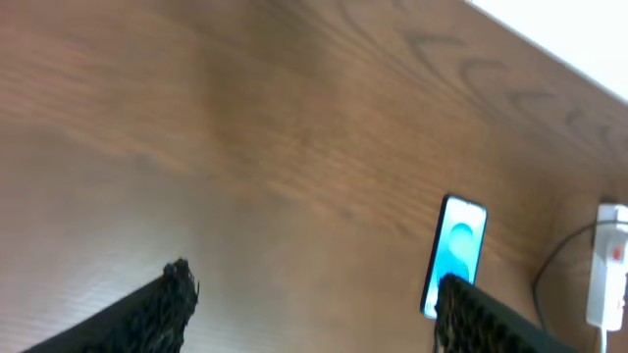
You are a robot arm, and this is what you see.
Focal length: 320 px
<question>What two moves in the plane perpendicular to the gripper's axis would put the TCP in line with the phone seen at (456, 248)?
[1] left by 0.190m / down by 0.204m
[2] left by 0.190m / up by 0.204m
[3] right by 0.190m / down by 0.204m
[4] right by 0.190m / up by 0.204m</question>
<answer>[3] right by 0.190m / down by 0.204m</answer>
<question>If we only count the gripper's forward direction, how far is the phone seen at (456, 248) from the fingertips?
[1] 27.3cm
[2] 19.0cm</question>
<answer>[1] 27.3cm</answer>
